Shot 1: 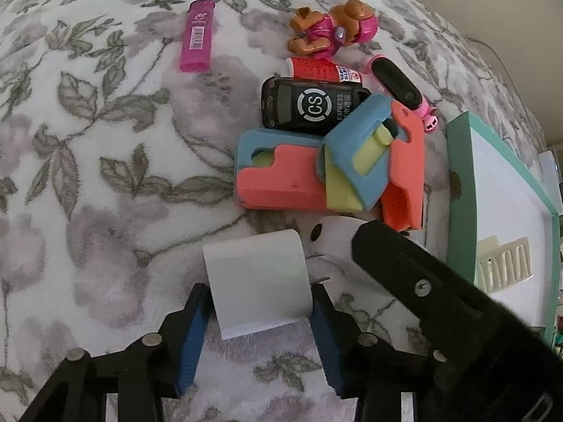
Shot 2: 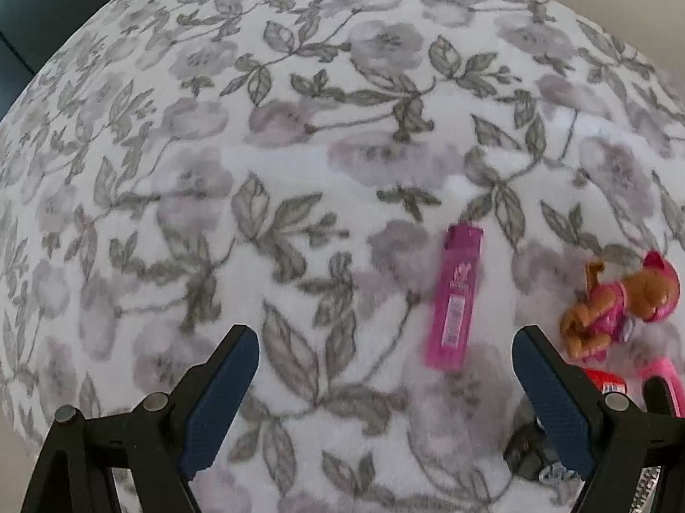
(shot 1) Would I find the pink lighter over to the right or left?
left
